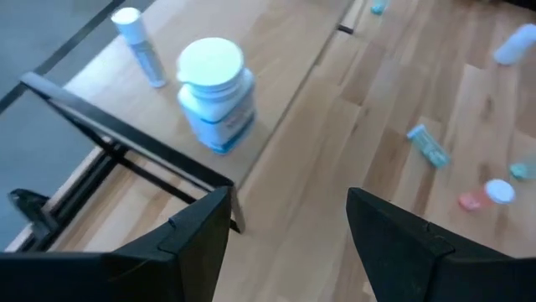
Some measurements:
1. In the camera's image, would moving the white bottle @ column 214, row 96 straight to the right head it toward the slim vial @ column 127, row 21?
no
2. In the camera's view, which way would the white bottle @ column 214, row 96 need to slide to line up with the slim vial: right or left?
left
